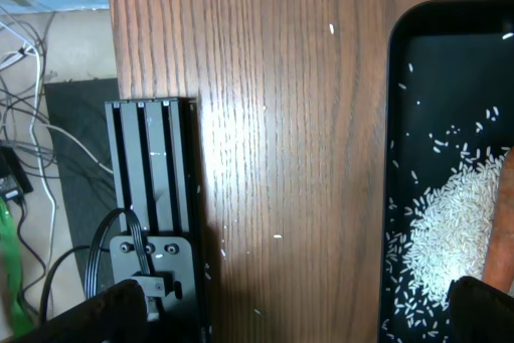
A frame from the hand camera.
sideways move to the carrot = 15.0 cm to the right
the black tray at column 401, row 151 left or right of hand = right
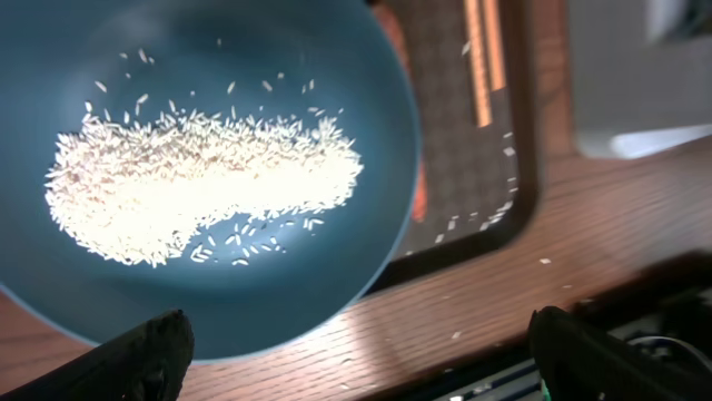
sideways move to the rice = 8.8 cm to the left
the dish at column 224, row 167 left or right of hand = left
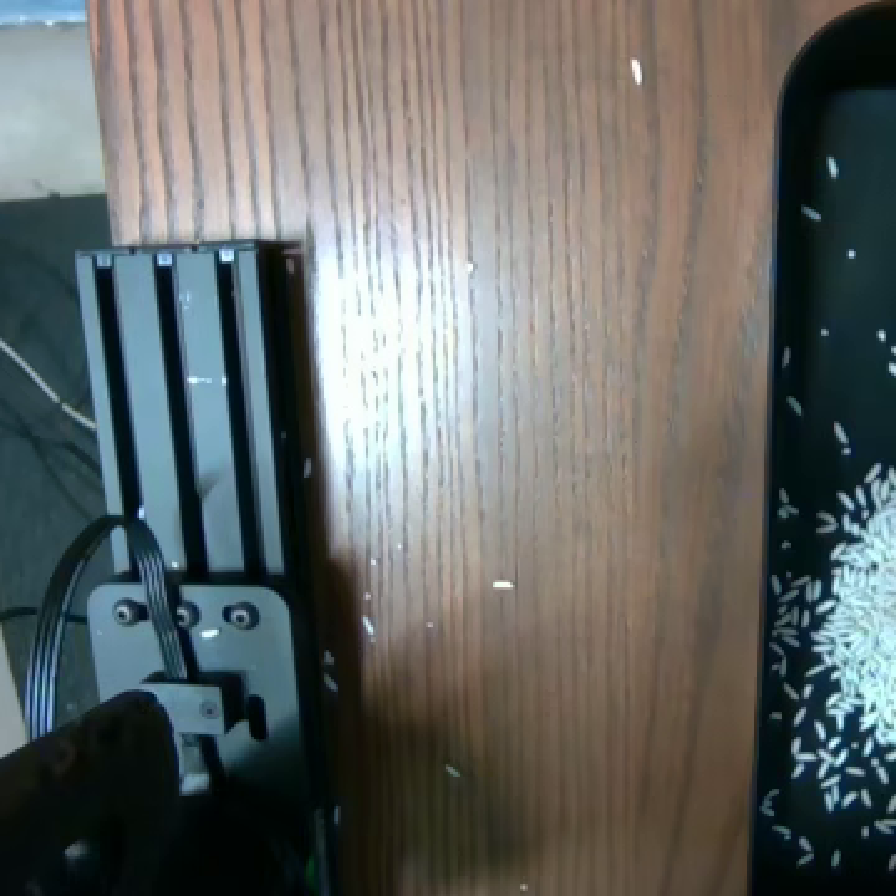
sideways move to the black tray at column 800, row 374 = 7.7 cm to the right
